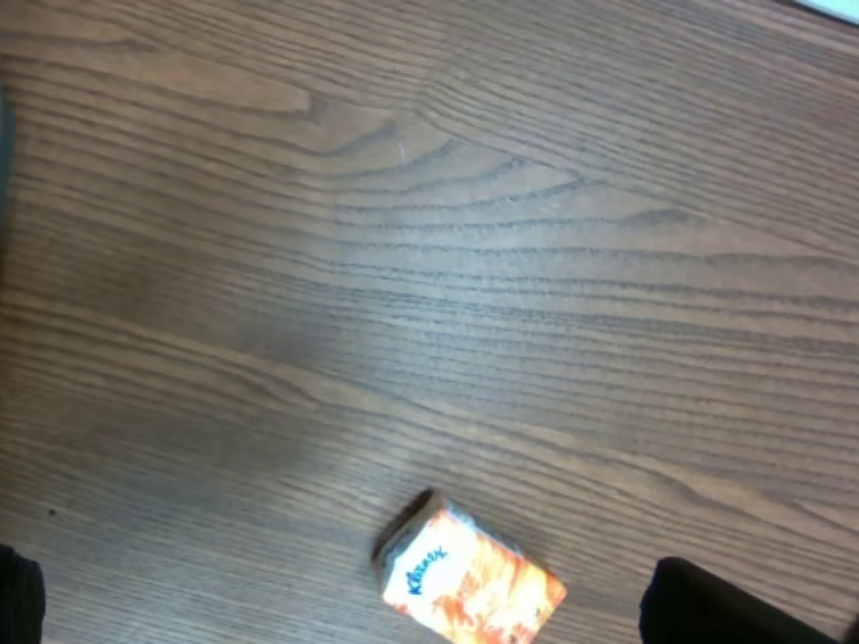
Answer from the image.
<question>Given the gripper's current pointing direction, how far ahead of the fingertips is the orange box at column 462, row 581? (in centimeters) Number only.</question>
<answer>14.9</answer>
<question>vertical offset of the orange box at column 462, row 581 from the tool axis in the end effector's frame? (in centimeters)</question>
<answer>down: 14.9</answer>
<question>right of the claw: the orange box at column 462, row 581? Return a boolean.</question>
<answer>true</answer>
